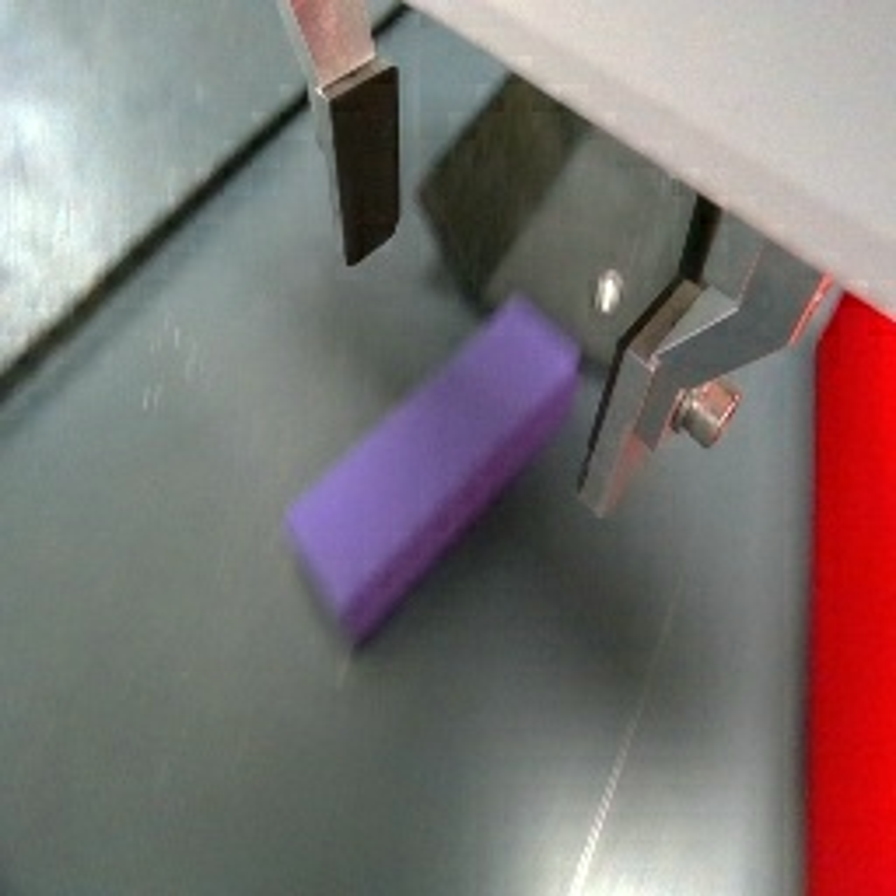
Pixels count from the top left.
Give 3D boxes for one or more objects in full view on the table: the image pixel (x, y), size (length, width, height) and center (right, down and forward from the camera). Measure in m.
1. purple rectangular block: [362, 533]; [0.102, 0.033, 0.021]; [-0.001, 0.004, 0.181] m

